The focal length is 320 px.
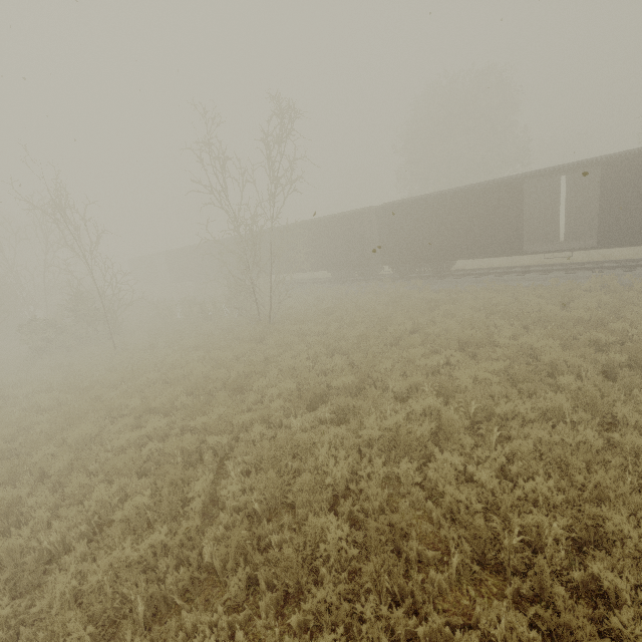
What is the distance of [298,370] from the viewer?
10.2 meters

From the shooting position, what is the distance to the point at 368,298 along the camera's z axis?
17344mm

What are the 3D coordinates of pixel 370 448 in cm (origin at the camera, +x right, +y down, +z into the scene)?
(96, 248, 623)

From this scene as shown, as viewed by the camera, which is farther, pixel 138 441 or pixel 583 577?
pixel 138 441

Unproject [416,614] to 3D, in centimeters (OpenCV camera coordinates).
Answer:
(111, 340, 372)

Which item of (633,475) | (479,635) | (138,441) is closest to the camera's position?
(479,635)

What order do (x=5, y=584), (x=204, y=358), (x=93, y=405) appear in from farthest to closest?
1. (x=204, y=358)
2. (x=93, y=405)
3. (x=5, y=584)

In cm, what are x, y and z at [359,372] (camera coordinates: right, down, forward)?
(113, 151, 935)

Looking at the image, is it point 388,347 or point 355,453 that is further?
point 388,347

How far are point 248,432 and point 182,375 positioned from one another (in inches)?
200

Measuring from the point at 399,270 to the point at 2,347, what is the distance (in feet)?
86.8

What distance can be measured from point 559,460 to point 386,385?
4.29m

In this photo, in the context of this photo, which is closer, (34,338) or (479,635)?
(479,635)

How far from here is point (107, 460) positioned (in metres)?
7.38

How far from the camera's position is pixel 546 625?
10.3ft

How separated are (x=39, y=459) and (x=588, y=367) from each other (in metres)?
13.3

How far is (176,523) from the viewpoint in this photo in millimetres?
5398

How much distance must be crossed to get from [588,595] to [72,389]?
14.6 m

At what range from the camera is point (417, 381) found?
7.91 m

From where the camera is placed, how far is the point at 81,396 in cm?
1097

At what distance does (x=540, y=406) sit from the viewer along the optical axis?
6410mm

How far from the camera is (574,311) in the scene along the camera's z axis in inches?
412

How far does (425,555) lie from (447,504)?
0.71 m
